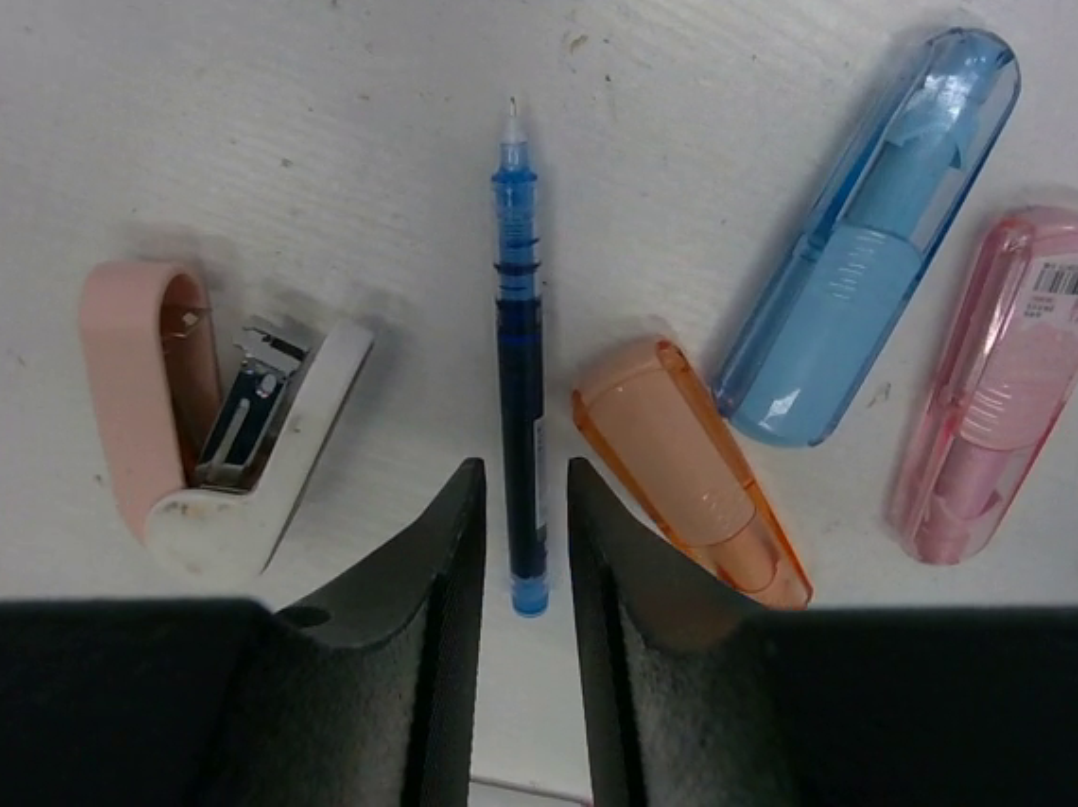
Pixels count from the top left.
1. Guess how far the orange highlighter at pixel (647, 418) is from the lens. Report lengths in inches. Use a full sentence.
Seen from the camera, the orange highlighter at pixel (647, 418) lies at a depth of 6 in.
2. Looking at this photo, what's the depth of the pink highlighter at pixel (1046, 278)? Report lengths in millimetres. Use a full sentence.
The depth of the pink highlighter at pixel (1046, 278) is 142 mm.
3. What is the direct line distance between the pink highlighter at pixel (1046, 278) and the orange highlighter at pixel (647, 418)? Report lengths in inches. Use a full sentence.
The real-world distance between the pink highlighter at pixel (1046, 278) and the orange highlighter at pixel (647, 418) is approximately 3 in.
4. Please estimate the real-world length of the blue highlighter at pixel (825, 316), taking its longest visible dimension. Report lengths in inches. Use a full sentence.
The true length of the blue highlighter at pixel (825, 316), not its pixel size, is 3 in.
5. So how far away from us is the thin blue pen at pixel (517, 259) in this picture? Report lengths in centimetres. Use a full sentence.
The thin blue pen at pixel (517, 259) lies at roughly 14 cm from the camera.
